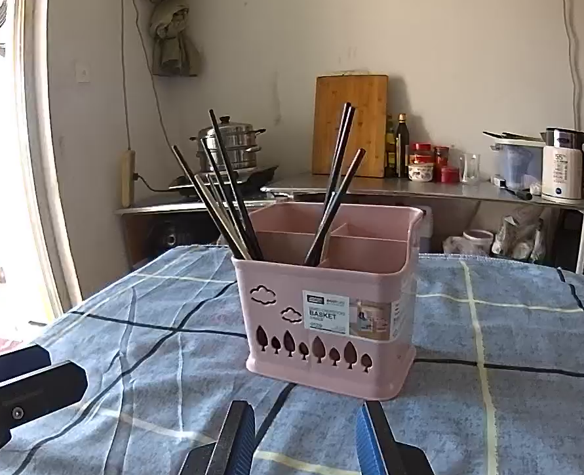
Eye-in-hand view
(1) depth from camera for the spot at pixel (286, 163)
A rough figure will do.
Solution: I'd say 181 centimetres.
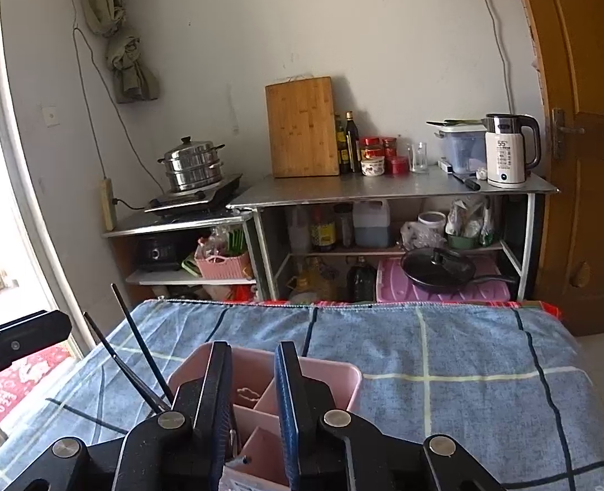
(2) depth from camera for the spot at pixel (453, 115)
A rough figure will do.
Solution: I'd say 133 centimetres.
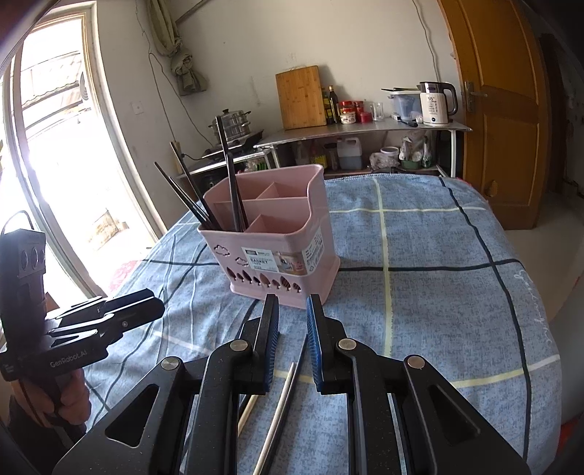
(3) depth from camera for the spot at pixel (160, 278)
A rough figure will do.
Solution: I'd say 39 centimetres.
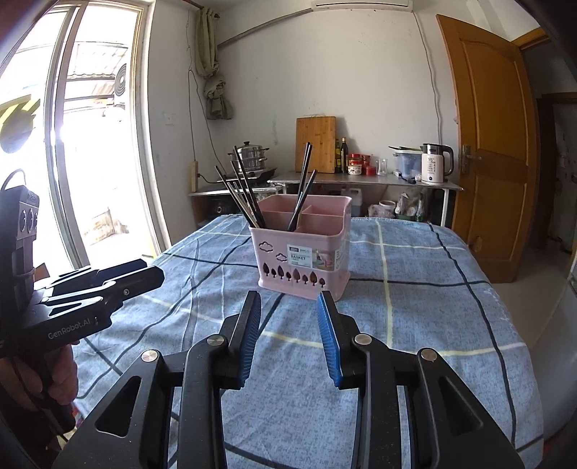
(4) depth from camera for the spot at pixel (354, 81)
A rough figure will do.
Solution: I'd say 128 centimetres.
